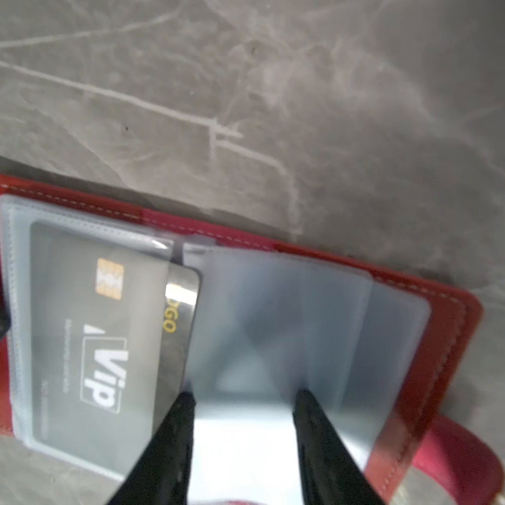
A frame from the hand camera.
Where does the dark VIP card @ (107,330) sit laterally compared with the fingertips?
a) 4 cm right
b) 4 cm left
b
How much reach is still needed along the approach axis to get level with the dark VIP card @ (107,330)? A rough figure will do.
1 cm.
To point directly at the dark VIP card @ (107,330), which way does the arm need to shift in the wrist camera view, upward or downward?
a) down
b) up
b
